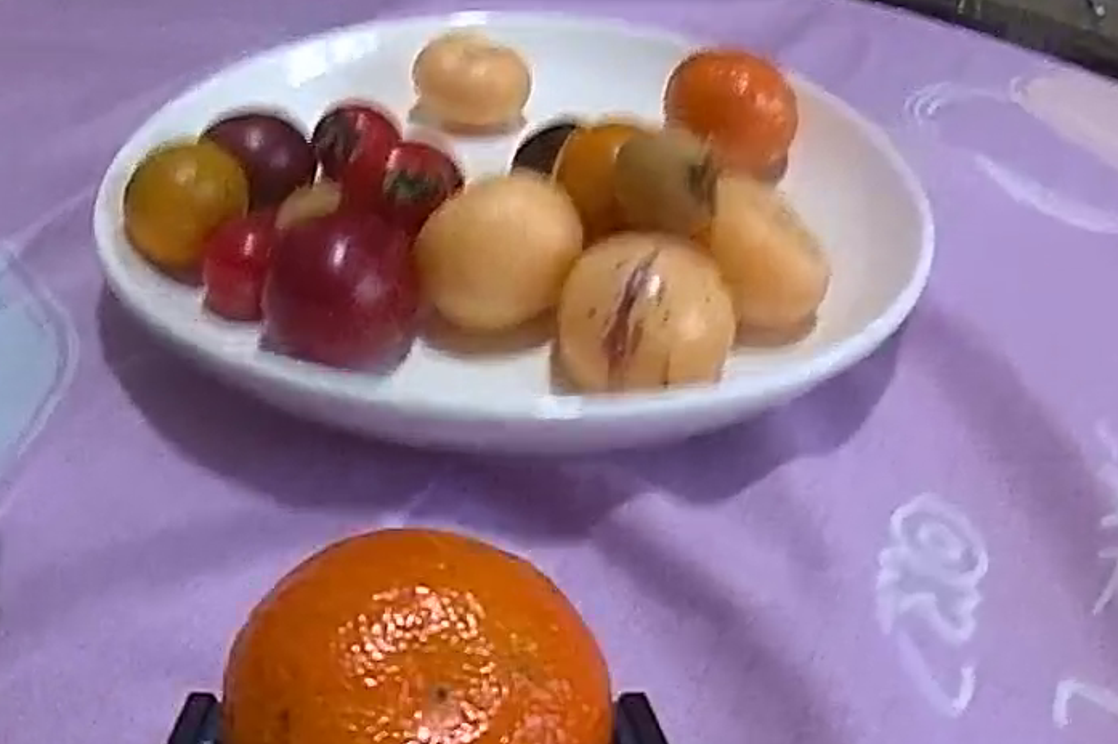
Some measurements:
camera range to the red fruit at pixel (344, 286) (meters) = 0.238
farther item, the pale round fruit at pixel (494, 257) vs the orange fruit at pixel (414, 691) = pale round fruit
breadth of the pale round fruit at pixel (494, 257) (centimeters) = 4.4
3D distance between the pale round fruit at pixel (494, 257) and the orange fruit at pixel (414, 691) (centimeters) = 16.4
